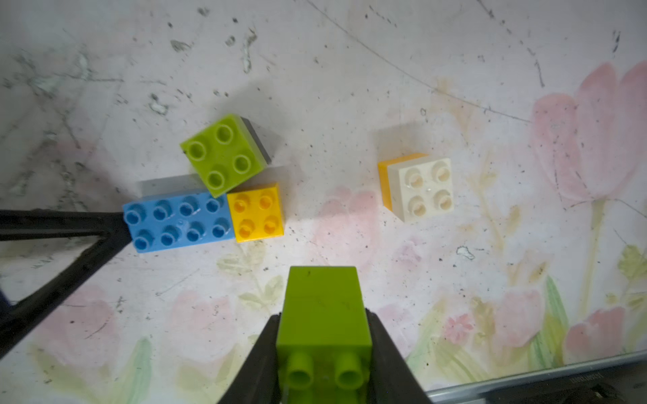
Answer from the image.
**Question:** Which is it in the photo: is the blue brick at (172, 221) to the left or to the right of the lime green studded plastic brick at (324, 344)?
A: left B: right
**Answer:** A: left

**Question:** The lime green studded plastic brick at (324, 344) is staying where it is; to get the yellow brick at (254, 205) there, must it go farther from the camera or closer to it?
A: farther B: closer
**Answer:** B: closer

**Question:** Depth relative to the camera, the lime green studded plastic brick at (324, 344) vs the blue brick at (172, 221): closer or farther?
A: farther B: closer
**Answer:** B: closer

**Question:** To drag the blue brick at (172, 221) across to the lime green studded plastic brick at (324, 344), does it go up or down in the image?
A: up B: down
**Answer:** B: down

